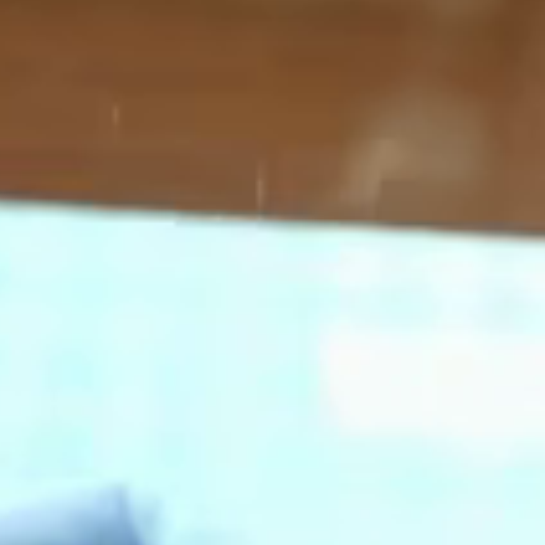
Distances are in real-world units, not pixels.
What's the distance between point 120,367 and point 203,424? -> It comes to 7.4 centimetres.
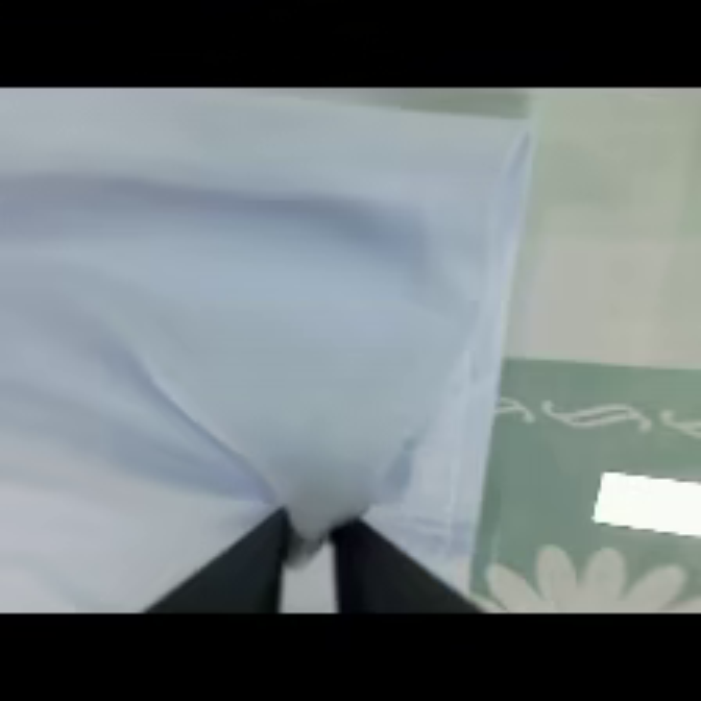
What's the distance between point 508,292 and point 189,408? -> It comes to 12.9 centimetres.
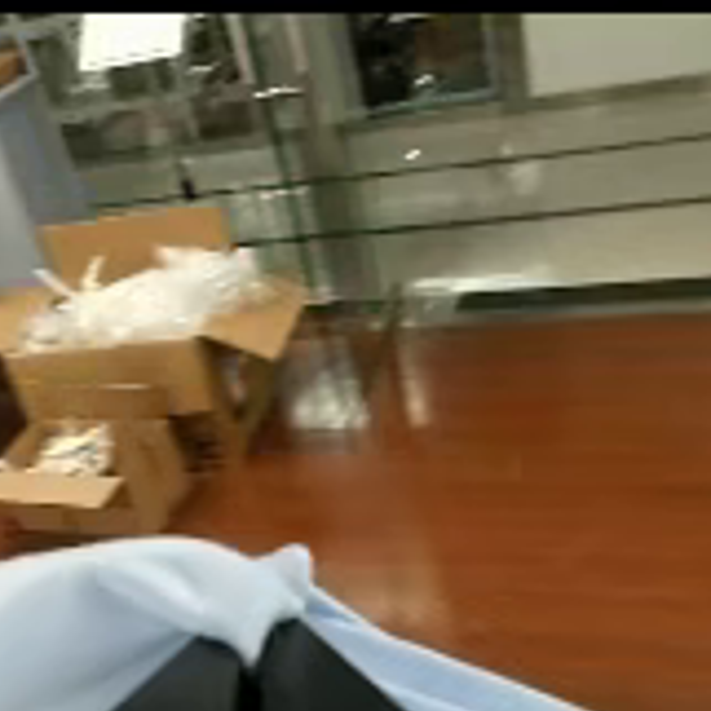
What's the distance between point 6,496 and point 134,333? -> It comes to 48.0 centimetres.
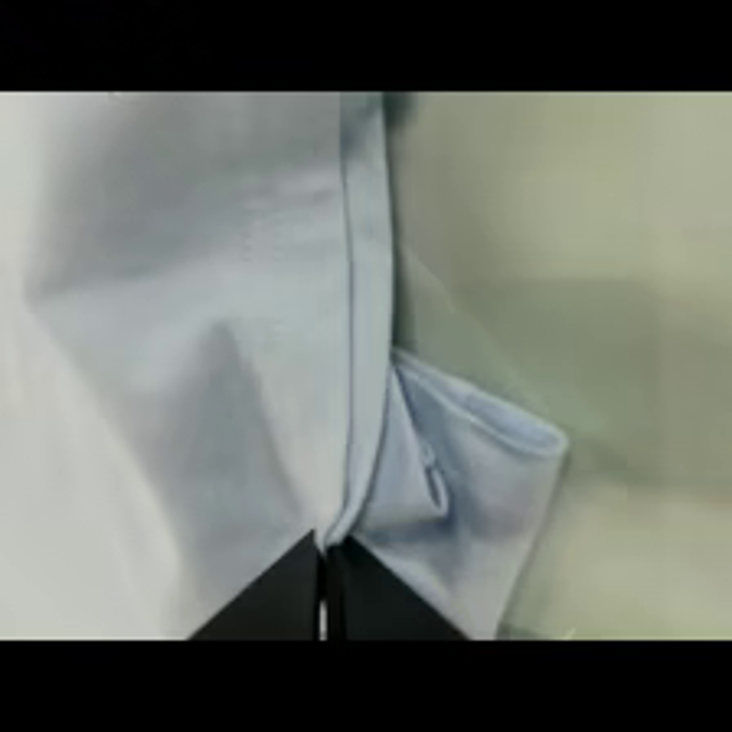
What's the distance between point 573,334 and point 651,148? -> It comes to 3.3 centimetres.
